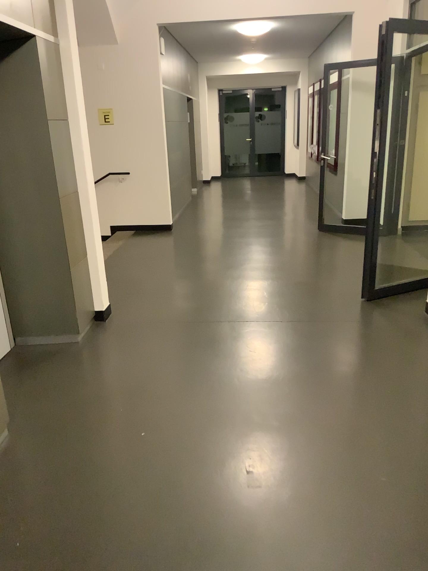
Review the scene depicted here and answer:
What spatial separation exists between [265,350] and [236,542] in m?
1.62

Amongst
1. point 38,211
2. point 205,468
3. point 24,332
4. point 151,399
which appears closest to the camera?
point 205,468

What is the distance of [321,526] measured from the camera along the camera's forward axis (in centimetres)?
185

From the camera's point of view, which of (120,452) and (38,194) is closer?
(120,452)

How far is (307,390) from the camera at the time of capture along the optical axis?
9.18 ft

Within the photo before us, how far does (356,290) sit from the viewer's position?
4.34 m

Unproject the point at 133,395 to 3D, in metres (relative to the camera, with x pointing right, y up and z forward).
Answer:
(-0.47, -0.69, 2.83)

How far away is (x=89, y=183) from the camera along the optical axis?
3682 mm

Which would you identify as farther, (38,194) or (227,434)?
(38,194)

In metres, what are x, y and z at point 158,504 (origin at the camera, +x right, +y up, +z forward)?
(-0.23, -0.95, 2.00)

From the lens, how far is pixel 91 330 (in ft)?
12.3

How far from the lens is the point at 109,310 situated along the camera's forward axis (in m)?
4.11

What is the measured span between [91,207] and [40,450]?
1.96 m

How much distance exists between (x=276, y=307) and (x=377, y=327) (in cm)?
84

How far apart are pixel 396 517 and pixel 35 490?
1542 mm

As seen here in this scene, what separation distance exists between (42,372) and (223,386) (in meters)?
1.22

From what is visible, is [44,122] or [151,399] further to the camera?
[44,122]

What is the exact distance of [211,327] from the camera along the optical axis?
370 cm

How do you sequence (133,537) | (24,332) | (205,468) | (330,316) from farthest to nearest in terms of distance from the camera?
1. (330,316)
2. (24,332)
3. (205,468)
4. (133,537)

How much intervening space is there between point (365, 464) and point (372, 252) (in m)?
2.31

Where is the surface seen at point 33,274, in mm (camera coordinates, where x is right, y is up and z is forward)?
(-1287, 35, 3387)

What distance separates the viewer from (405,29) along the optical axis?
3771mm

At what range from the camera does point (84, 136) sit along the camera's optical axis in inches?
141
